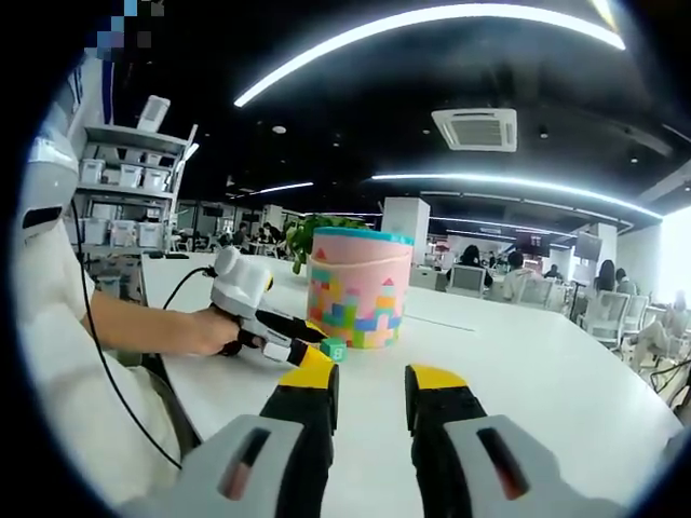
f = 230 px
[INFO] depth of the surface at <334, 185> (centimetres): 537.9
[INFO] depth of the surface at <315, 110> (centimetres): 252.1
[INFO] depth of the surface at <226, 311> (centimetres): 24.7
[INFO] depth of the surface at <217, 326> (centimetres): 23.1
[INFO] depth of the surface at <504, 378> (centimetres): 27.6
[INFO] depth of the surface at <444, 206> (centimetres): 550.3
